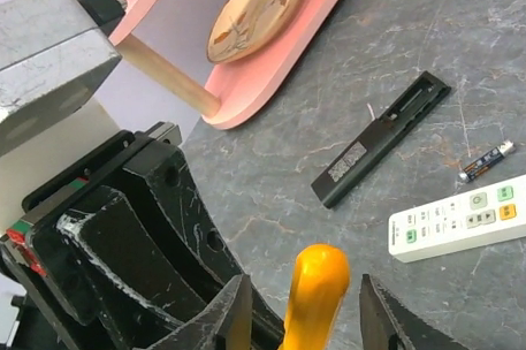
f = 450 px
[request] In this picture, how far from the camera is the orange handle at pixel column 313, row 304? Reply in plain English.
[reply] The camera sees the orange handle at pixel column 313, row 304 at a depth of 13.5 cm.
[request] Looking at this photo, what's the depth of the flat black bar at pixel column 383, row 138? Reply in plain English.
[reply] The flat black bar at pixel column 383, row 138 sits 39.9 cm from the camera.
